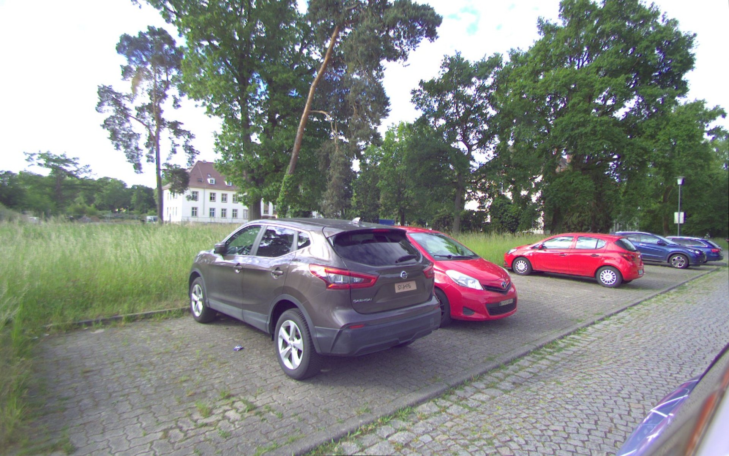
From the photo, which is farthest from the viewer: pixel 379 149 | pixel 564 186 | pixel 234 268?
pixel 379 149

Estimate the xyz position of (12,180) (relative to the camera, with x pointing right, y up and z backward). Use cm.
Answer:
(-7356, 887, -7988)

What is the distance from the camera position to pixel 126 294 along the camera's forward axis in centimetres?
631

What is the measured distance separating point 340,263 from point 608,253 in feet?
33.5

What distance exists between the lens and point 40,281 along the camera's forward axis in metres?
5.83

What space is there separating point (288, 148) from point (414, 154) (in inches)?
507

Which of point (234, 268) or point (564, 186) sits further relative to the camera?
point (564, 186)

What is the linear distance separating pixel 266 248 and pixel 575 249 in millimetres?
10302

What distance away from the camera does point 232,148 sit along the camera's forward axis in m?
31.6

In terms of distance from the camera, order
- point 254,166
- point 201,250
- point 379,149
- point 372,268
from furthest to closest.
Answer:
point 379,149, point 254,166, point 201,250, point 372,268

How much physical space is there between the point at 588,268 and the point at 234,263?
10487mm

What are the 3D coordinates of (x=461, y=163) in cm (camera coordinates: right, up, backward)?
(840, 482, -3121)

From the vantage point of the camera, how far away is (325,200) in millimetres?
27243

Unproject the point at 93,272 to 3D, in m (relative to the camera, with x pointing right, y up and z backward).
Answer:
(-4.67, -0.82, -6.63)

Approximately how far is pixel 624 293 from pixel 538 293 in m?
2.33

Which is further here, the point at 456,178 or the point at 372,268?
the point at 456,178

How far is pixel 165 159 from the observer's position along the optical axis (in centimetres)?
4216

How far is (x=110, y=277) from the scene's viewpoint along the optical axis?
646 centimetres

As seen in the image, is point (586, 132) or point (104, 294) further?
point (586, 132)

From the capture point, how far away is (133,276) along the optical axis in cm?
672

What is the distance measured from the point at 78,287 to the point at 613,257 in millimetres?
12518

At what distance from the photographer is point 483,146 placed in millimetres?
41184

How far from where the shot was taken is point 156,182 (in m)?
40.1
